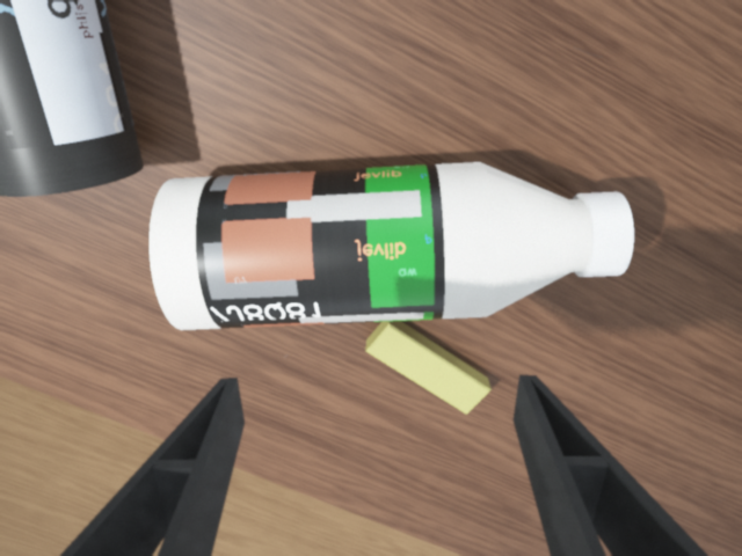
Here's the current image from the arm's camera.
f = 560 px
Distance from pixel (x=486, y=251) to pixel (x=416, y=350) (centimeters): 8.0 cm
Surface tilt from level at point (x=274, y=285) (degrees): 2 degrees
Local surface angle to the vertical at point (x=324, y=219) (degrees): 50 degrees
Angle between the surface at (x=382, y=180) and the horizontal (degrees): 73 degrees
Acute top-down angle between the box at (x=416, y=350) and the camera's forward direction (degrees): 56 degrees
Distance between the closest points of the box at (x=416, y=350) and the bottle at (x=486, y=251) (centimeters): 1.9 cm
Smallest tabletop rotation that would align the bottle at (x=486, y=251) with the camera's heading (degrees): 84 degrees
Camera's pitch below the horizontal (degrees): 65 degrees
